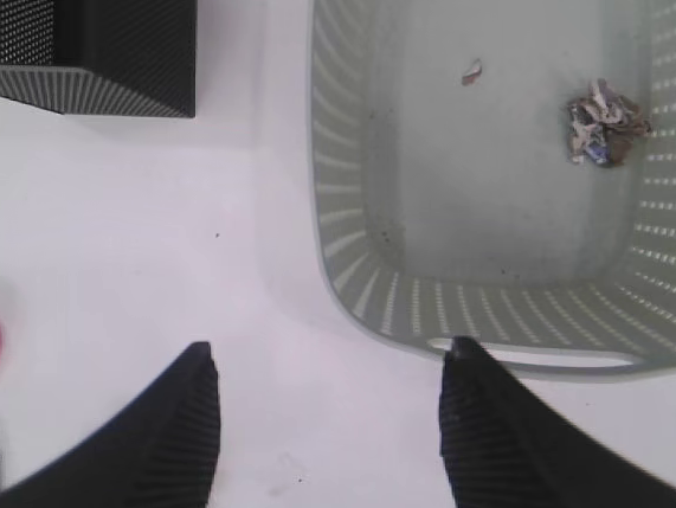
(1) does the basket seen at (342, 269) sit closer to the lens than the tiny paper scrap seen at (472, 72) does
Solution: yes
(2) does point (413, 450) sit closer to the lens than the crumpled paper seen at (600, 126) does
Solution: no
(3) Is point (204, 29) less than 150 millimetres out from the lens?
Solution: no
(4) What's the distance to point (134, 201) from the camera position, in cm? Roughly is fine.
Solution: 30 centimetres
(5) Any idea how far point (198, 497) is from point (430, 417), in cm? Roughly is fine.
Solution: 20 centimetres
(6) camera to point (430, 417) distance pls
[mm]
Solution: 291 millimetres
